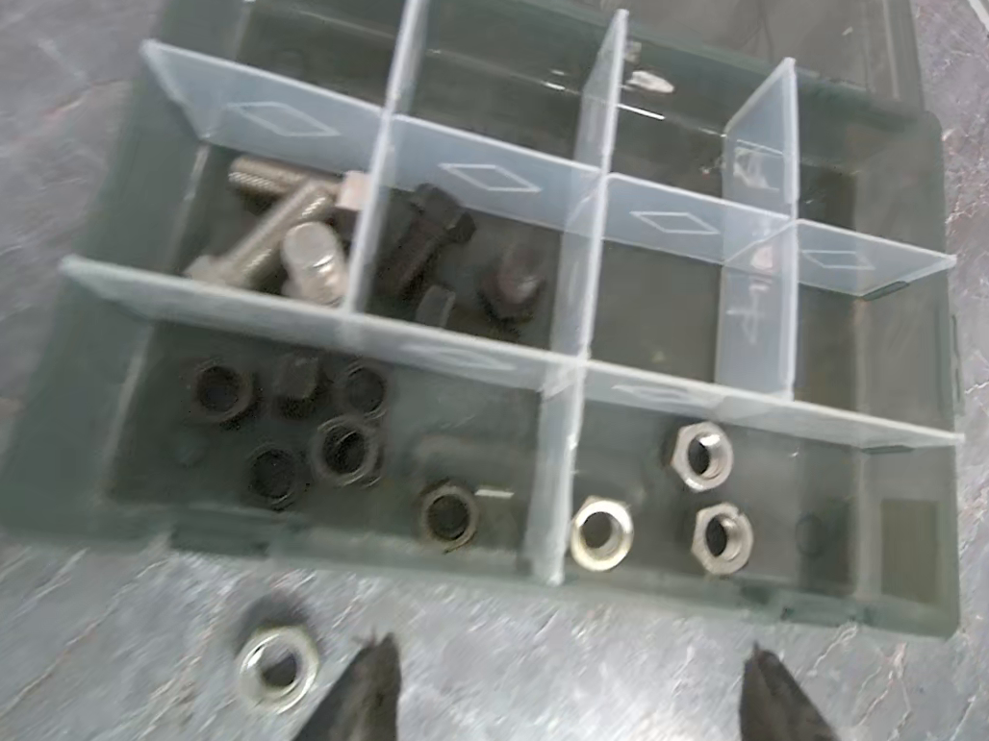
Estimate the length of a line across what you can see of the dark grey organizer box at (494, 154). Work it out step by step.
Actual span ≈ 29.7 cm
Edges: (127, 113), (946, 206)
Span in the image = √((946 − 127)² + (206 − 113)²) = 824 px
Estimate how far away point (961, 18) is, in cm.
36.5
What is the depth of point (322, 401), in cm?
22.1
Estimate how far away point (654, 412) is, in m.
0.260
